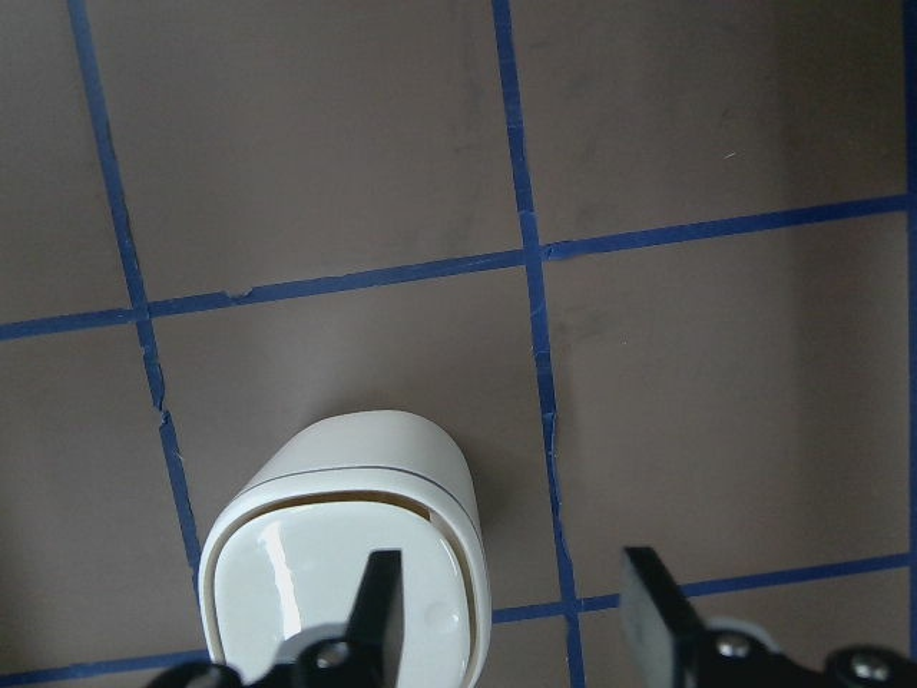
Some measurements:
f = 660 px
Q: lateral offset of the trash can at <338, 502> from the end effector's fingertips.
A. 6.5 cm to the right
B. 6.5 cm to the left
=> B
how far till the fingertips are even with the trash can at <338, 502>
A. 23.6 cm
B. 46.0 cm
C. 12.1 cm
D. 6.2 cm
=> C
